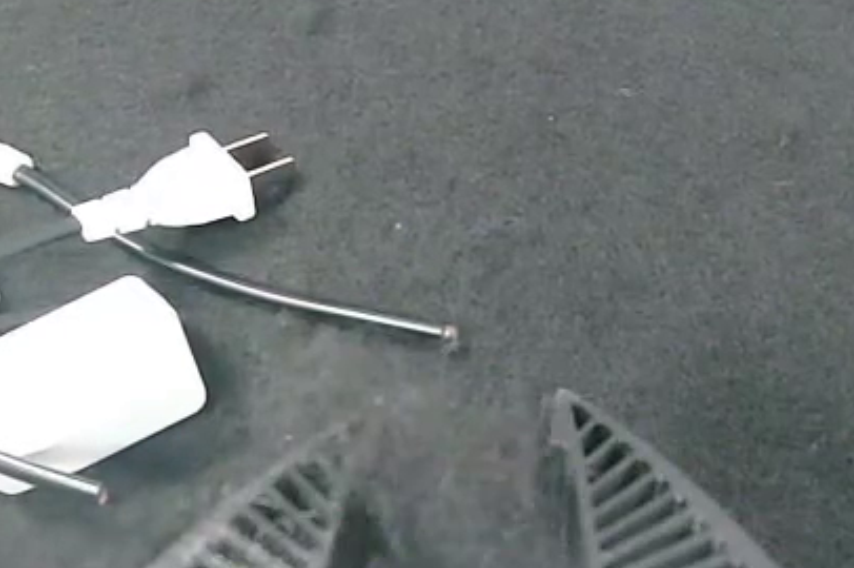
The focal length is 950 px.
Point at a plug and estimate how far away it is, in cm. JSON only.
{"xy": [198, 186], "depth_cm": 22.7}
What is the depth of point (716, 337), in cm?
20.7
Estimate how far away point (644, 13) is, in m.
0.252
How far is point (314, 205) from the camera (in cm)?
23.7
